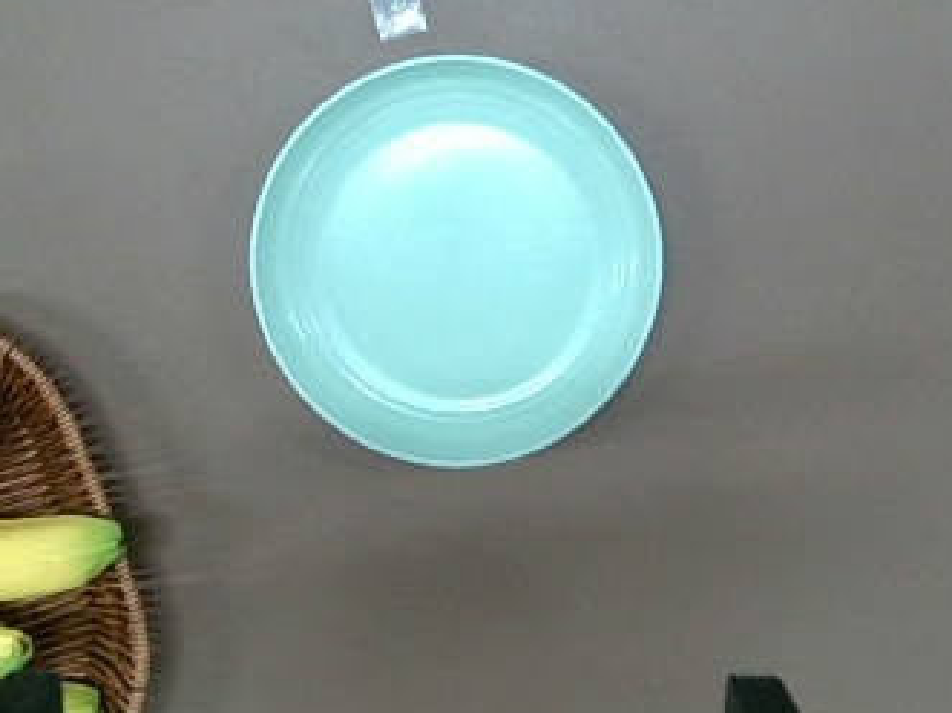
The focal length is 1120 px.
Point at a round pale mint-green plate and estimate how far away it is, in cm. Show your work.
Pixel: (455, 251)
Endpoints: (251, 260), (660, 260)
Apparent span = 660 - 251 = 409 px
Actual span: about 19.6 cm
Depth = focal length * actual span / apparent span = 1120 * 19.6 / 409 = 53.7 cm
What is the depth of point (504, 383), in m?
0.550
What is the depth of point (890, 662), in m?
0.568
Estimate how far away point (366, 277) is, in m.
0.549
